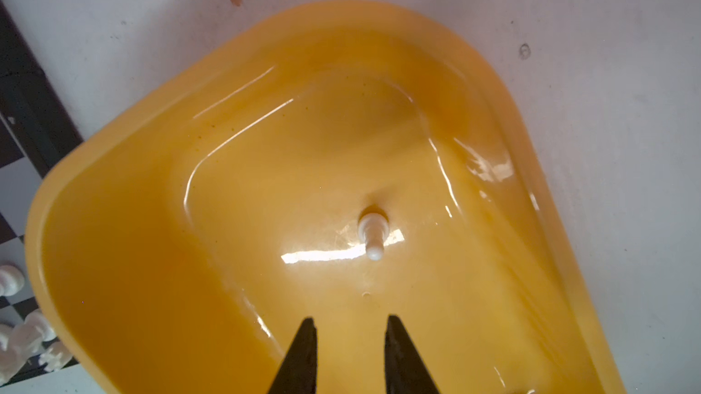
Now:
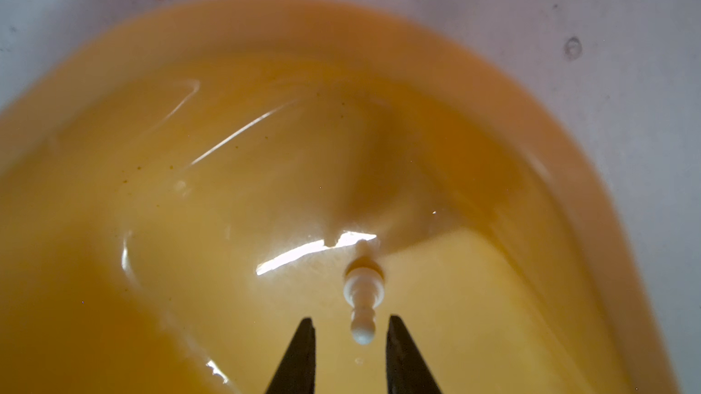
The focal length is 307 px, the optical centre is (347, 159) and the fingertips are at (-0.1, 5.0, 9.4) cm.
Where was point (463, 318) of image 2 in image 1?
[449, 255]
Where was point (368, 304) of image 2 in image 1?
[377, 238]
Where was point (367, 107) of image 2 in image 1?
[382, 87]
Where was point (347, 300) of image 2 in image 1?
[361, 236]
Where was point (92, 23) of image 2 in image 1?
[184, 20]
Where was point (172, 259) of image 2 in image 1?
[222, 206]
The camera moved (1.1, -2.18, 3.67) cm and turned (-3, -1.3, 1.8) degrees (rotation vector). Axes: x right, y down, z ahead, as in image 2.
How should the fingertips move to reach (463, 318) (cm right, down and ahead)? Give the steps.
Match in image 1: (449, 255)
Lens distortion: small
Without the rotation = (449, 255) rotated by (3, 1.3, -1.8) degrees = (458, 235)
Disparity in y = 235 − 318 = -83 px
Pixels from centre = 235 − 159 = 76 px
Depth = (focal length × move down − pixels from centre × move ahead) / disparity = (307 × (-2.18) − 76 × 3.67) / (-83) = (-669.26 − 278.92) / (-83) = -948.18 / (-83) = 11.4 cm
Right of the camera ≈ 4.3 cm
Down from the camera ≈ 5.6 cm
From the fingertips = (right, down, depth) − fingertips = (4.3, 5.6, 11.4) − (-0.1, 5.0, 9.4) = (4.4, 0.6, 2.0) cm
Would the fingertips close on that exact spot? maybe
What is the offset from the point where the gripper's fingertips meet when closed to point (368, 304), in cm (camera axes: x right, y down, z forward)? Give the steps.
Match in image 1: (377, 238)
Lens distortion: small
Without the rotation = (377, 238) rotated by (3, 1.3, -1.8) degrees = (386, 220)
Disparity in y = 220 − 304 = -84 px
Pixels from centre = 220 − 159 = 61 px
Depth = (focal length × move down − pixels from centre × move ahead) / disparity = (307 × (-2.18) − 61 × 3.67) / (-84) = (-669.26 − 223.87) / (-84) = -893.13 / (-84) = 10.6 cm
Right of the camera ≈ 0.7 cm
Down from the camera ≈ 4.7 cm
From the fingertips = (right, down, depth) − fingertips = (0.7, 4.7, 10.6) − (-0.1, 5.0, 9.4) = (0.8, -0.3, 1.2) cm
Would the fingertips close on that exact spot? maybe
